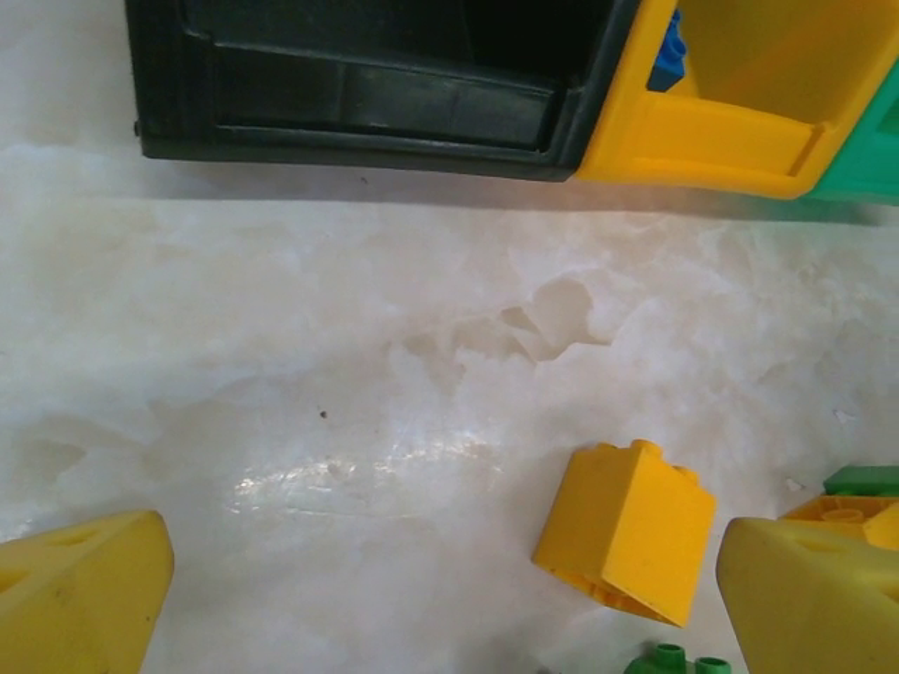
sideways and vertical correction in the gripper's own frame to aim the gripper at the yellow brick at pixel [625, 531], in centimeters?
Right 4.8cm, down 3.8cm.
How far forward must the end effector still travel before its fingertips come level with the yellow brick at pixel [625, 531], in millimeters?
Roughly 41mm.
